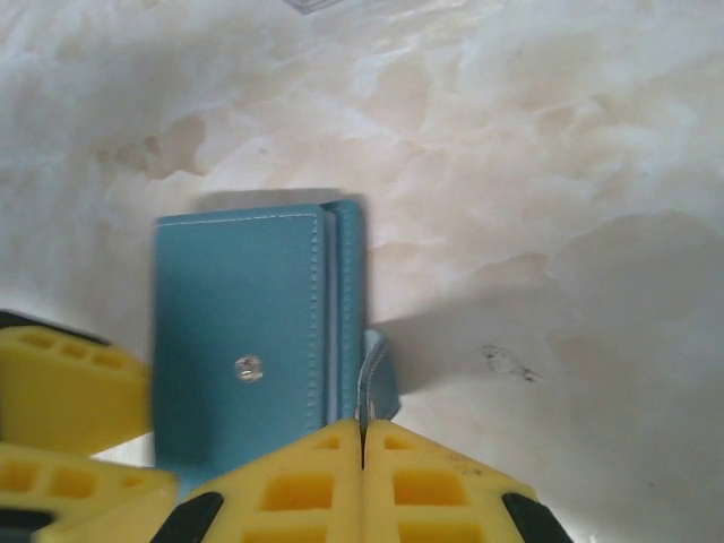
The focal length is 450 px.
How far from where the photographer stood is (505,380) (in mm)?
121

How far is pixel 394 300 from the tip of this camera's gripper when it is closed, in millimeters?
54

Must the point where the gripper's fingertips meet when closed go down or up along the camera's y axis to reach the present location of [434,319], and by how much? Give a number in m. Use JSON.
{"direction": "up", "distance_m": 0.023}

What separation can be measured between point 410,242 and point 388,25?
0.243 feet

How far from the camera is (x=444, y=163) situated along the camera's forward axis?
135 mm

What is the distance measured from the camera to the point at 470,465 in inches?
2.80

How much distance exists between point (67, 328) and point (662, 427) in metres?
0.196

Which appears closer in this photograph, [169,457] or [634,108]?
[634,108]

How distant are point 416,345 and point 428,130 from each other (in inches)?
2.61

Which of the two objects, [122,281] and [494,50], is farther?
[122,281]

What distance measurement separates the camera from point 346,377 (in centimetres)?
13.4

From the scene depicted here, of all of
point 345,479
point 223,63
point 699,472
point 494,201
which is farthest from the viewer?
point 223,63

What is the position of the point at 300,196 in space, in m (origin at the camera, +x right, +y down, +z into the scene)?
(-0.022, -0.029, 0.159)

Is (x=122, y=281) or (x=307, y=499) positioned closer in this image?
(x=307, y=499)

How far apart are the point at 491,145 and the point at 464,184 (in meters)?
0.013

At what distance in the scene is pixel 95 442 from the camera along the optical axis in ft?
0.529

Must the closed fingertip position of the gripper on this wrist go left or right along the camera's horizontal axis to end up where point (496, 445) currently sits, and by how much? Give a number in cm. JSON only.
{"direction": "right", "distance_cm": 3.6}

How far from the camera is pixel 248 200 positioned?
0.559ft

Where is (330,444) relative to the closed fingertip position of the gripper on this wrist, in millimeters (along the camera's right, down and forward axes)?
(-6, -5, -13)

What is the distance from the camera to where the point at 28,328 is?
0.511 feet

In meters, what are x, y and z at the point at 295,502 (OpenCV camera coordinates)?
(-0.011, 0.037, 0.072)

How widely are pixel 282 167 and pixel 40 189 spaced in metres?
0.169

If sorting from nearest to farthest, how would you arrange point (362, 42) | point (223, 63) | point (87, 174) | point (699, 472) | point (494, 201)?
point (699, 472) → point (494, 201) → point (362, 42) → point (223, 63) → point (87, 174)

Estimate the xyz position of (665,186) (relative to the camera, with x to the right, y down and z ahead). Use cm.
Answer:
(7.4, -2.2, 10.7)

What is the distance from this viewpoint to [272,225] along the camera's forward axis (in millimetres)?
144

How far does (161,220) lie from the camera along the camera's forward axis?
0.163 meters

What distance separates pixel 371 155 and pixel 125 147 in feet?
0.440
